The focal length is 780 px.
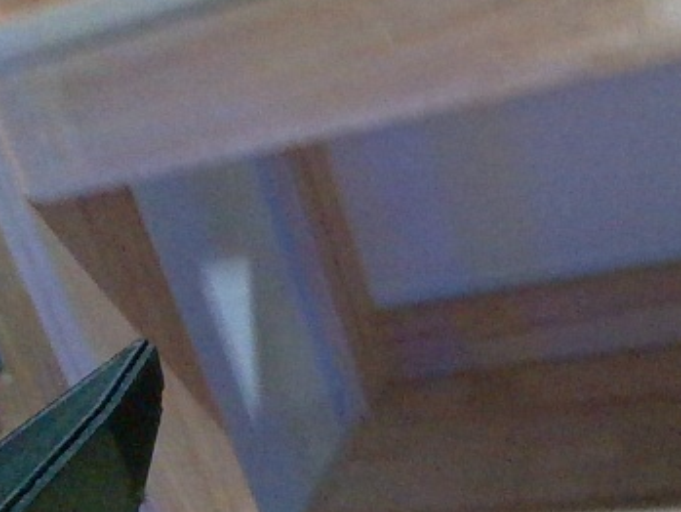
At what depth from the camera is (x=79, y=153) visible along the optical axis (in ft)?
1.01

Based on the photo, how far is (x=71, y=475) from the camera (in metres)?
0.08

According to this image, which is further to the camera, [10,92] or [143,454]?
[10,92]

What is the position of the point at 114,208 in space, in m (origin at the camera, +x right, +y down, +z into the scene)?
(-0.102, -0.022, 0.366)

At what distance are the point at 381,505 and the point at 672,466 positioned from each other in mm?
183

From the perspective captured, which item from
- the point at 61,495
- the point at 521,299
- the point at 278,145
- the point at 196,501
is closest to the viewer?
the point at 61,495

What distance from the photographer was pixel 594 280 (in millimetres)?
583

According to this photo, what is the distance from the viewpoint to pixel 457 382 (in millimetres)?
620

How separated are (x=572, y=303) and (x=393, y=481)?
7.30 inches

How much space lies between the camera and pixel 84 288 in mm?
347

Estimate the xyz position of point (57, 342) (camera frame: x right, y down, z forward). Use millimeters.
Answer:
(-120, 36, 350)

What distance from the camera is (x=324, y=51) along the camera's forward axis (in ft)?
0.85

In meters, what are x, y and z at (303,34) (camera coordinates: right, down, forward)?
(-0.012, -0.074, 0.258)

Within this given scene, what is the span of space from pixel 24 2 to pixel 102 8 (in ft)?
0.24

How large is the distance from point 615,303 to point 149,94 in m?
0.40

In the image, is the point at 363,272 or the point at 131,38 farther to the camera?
the point at 363,272

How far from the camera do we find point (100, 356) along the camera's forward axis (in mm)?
352

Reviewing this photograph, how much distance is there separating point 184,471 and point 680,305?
36.0cm

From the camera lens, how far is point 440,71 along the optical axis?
247mm

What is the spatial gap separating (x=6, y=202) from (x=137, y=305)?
0.254 feet

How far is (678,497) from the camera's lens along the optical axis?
426 mm

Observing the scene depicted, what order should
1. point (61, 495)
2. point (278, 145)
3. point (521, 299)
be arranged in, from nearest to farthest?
point (61, 495)
point (278, 145)
point (521, 299)

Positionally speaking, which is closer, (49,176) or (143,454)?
(143,454)
